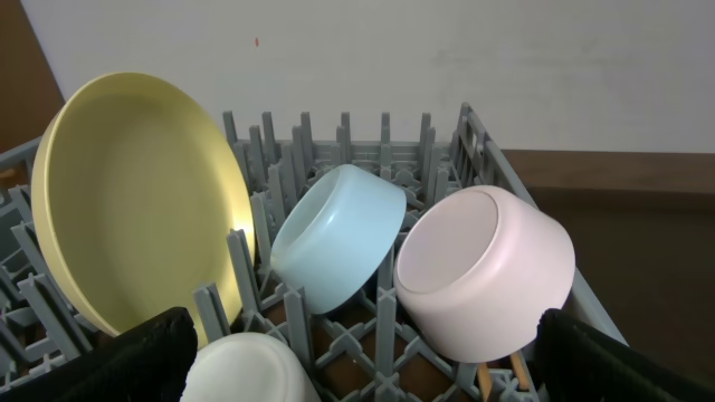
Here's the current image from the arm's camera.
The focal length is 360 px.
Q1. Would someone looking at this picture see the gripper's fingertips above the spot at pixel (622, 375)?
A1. Yes.

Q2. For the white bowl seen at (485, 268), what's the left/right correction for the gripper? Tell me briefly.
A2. Roughly 67 mm right.

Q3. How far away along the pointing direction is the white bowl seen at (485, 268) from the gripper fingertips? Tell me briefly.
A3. 87 mm.

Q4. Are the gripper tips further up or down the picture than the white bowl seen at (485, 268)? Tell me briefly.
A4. The gripper tips are further down in the picture.

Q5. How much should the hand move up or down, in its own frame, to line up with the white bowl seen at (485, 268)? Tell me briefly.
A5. Shift 45 mm down.

